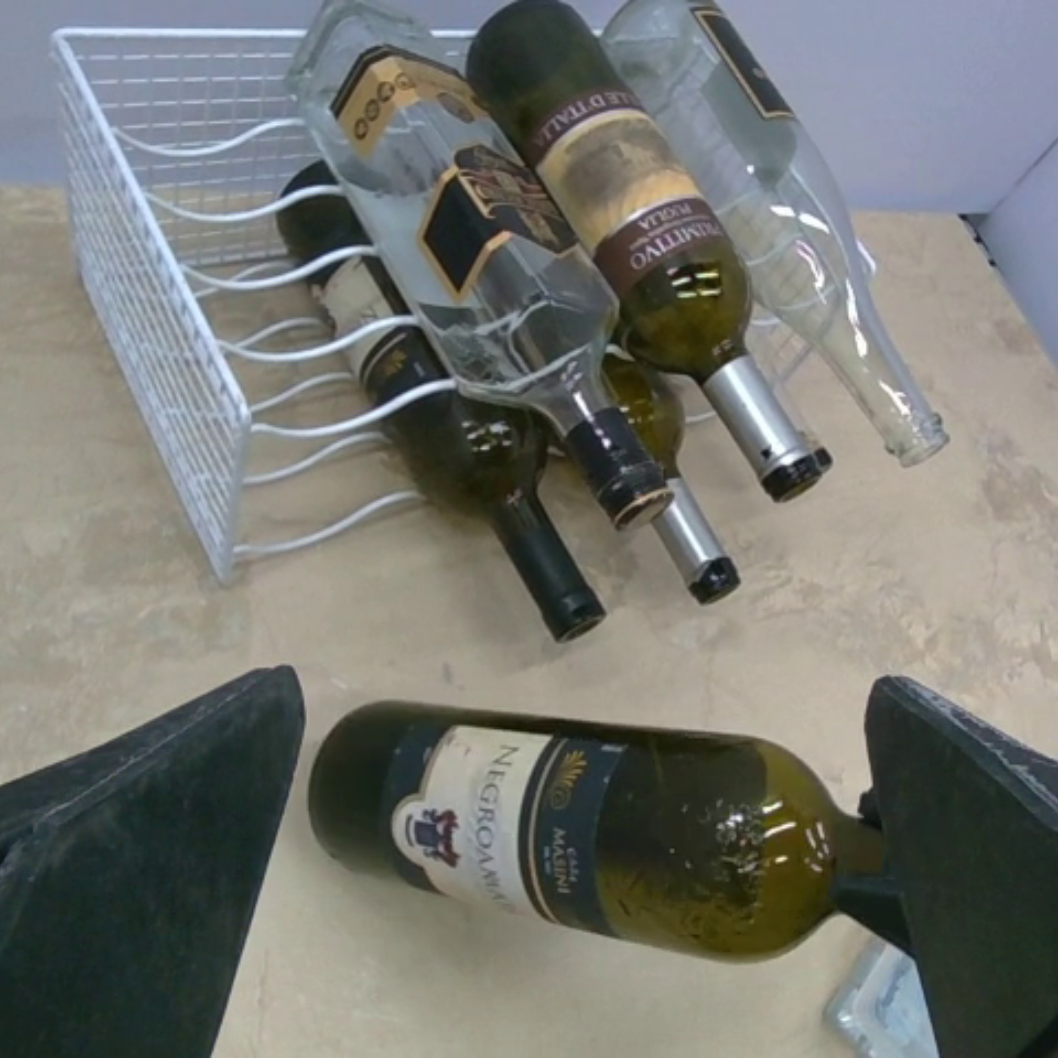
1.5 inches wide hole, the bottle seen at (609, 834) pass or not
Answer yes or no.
No.

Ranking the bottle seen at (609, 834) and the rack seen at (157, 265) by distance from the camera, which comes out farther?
The rack.

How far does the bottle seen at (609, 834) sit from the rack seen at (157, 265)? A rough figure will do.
Roughly 11 inches.

